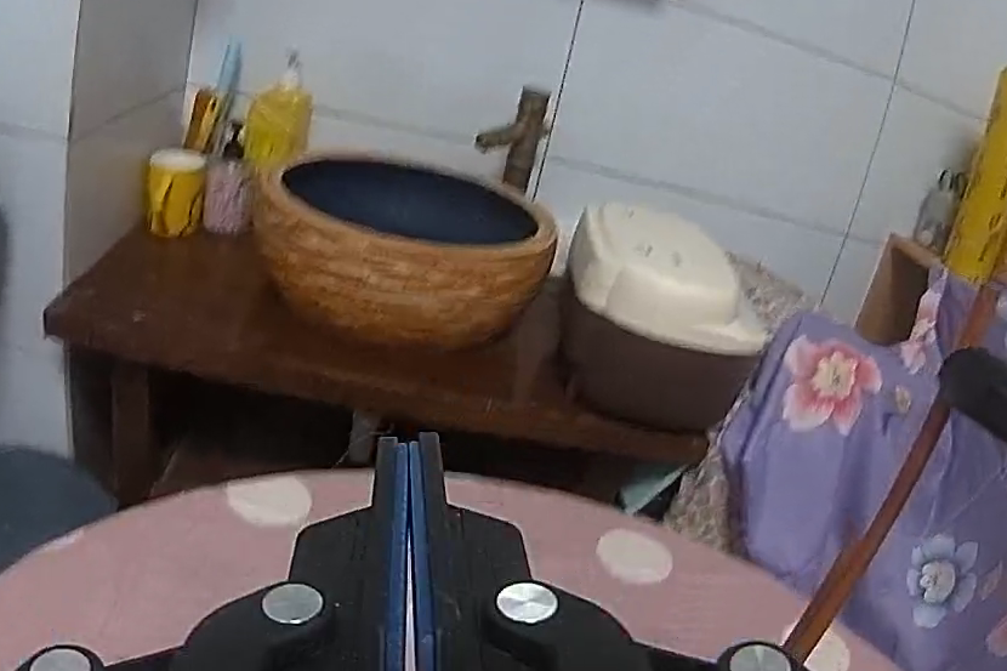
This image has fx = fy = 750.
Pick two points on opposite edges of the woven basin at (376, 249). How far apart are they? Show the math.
Actual size ~ 34.6 cm
Edges: (253, 225), (544, 281)
Apparent size = sqrt((544 - 253)**2 + (281 - 225)**2) = 296 px
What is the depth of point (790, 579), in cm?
74.6
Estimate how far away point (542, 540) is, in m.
0.597
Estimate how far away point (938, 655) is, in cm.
71.3
